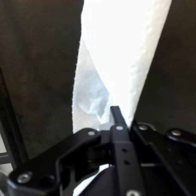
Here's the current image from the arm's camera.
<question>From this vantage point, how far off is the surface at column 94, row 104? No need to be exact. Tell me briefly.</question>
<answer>Looks like 17 centimeters.</answer>
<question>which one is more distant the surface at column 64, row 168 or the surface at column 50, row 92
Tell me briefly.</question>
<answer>It would be the surface at column 50, row 92.</answer>
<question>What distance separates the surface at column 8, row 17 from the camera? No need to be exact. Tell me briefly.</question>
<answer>I'd estimate 14 centimeters.</answer>
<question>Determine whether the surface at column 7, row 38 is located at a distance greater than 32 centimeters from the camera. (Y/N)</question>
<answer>N</answer>
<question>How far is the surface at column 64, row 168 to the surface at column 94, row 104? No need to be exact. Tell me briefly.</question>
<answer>~8 centimeters</answer>
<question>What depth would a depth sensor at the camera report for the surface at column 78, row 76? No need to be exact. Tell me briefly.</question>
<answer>16 centimeters or so.</answer>
